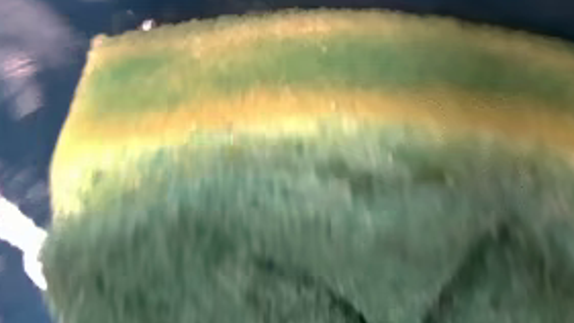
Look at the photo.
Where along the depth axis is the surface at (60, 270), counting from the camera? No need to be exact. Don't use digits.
Ten centimetres

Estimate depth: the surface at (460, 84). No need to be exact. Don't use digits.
Eight centimetres

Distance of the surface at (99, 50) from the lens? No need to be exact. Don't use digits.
Nine centimetres

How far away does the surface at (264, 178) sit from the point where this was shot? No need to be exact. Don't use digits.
Nine centimetres

